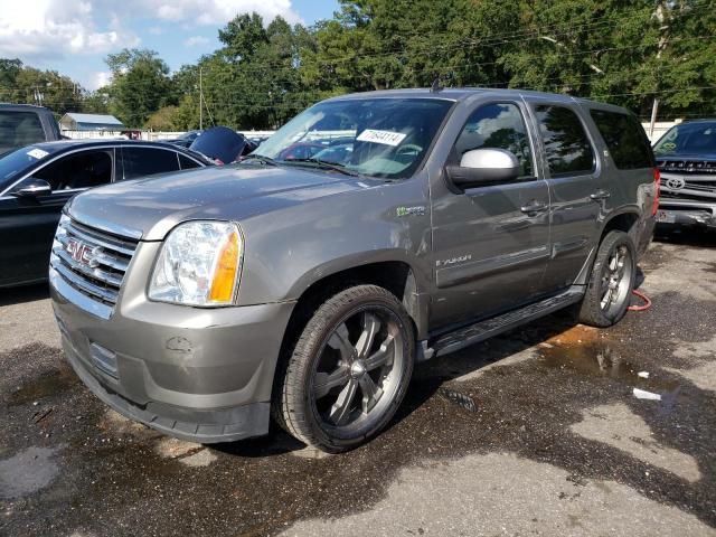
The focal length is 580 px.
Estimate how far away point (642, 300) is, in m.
5.83
